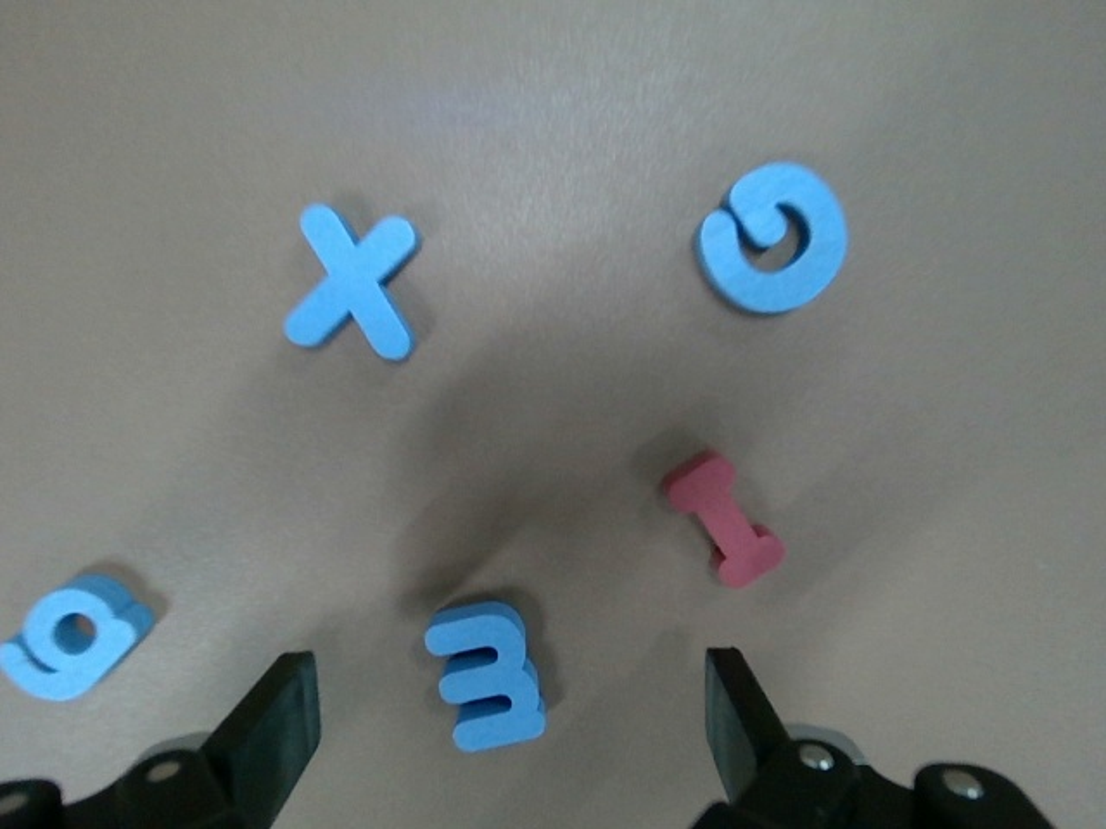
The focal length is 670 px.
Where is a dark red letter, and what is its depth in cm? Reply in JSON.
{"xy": [723, 517], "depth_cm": 16.0}
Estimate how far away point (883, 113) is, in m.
0.150
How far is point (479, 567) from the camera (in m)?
0.168
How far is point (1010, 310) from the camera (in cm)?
15.9
